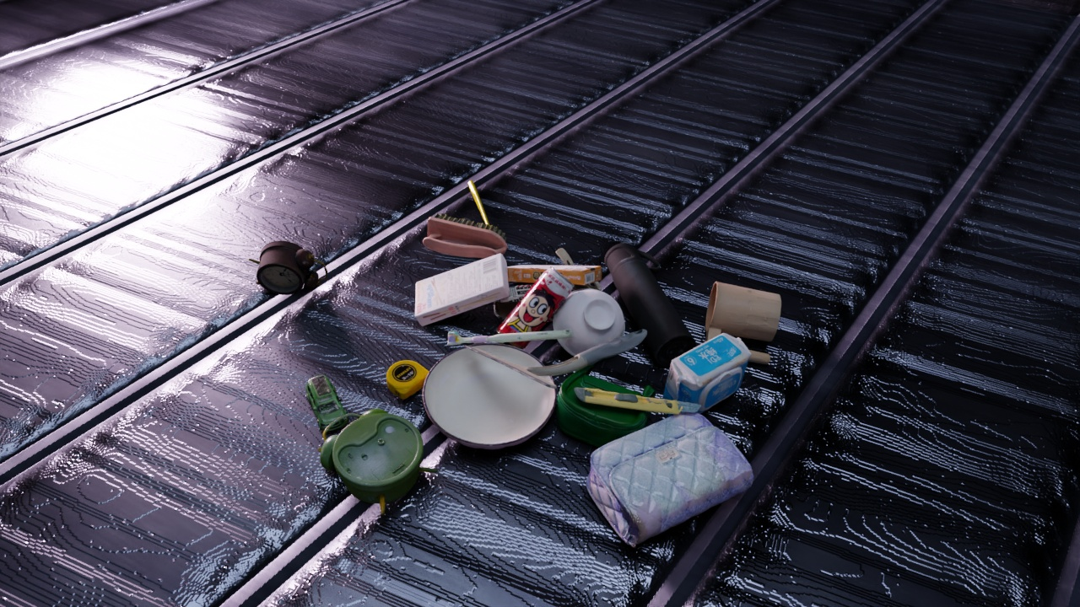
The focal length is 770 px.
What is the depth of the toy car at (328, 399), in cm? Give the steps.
Opposite edges: (311, 377), (333, 422)
Physical size across the view ≈ 7.1 cm
Size in the image = √((333 - 311)² + (422 - 377)²) = 50 px
Distance = focal length × physical size / size in the image = 770 × 7.1 / 50 = 109.3 cm
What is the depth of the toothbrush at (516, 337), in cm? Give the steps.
Opposite edges: (447, 339), (568, 336)
Physical size across the view ≈ 18.3 cm
Size in the image = √((568 - 447)² + (339 - 336)²) = 121 px
Distance = focal length × physical size / size in the image = 770 × 18.3 / 121 = 116.5 cm
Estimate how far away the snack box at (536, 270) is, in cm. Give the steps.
Opposite edges: (507, 274), (602, 274)
Physical size across the view ≈ 15.7 cm
Size in the image = 602 - 507 = 95 px
Distance = focal length × physical size / size in the image = 770 × 15.7 / 95 = 127.3 cm
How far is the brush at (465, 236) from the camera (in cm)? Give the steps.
Opposite edges: (426, 230), (507, 248)
Physical size across the view ≈ 14.5 cm
Size in the image = √((507 - 426)² + (248 - 230)²) = 83 px
Distance = focal length × physical size / size in the image = 770 × 14.5 / 83 = 134.5 cm
